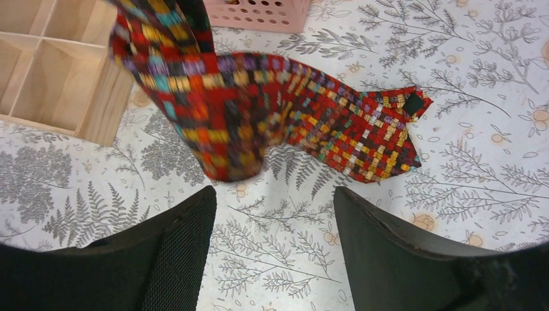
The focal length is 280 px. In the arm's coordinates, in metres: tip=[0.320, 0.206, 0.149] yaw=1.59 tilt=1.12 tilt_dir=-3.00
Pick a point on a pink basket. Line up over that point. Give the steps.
Pink basket: pixel (265, 15)
Going straight down, the gripper lands at: (310, 207)
Offset right in the picture ≈ -0.038 m
Offset up in the picture ≈ 0.204 m
Picture right, in the arm's axes = (cos(yaw), sin(yaw)) = (cos(1.59), sin(1.59)) = (-0.019, 1.000)
Picture up, in the arm's axes = (-sin(yaw), cos(yaw)) = (-1.000, -0.019)
Move = offset right * picture right + offset up * picture up = -0.038 * (-0.019, 1.000) + 0.204 * (-1.000, -0.019) = (-0.203, -0.042) m
New position = tip + move = (0.320, 0.206) + (-0.203, -0.042) = (0.117, 0.164) m
Distance to move = sqrt((-0.203)^2 + (-0.042)^2) = 0.207 m
Lined up before the move (within 0.02 m)? 0.207 >= 0.02, so no
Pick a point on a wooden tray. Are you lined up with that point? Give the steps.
Wooden tray: pixel (65, 87)
Going straight down, the gripper lands at: (310, 207)
Offset right in the picture ≈ -0.338 m
Offset up in the picture ≈ 0.171 m
Picture right, in the arm's axes = (cos(yaw), sin(yaw)) = (cos(1.59), sin(1.59)) = (-0.019, 1.000)
Picture up, in the arm's axes = (-sin(yaw), cos(yaw)) = (-1.000, -0.019)
Move = offset right * picture right + offset up * picture up = -0.338 * (-0.019, 1.000) + 0.171 * (-1.000, -0.019) = (-0.165, -0.341) m
New position = tip + move = (0.320, 0.206) + (-0.165, -0.341) = (0.155, -0.135) m
Distance to move = sqrt((-0.165)^2 + (-0.341)^2) = 0.379 m
Lined up (within 0.02 m)? 0.379 >= 0.02, so no
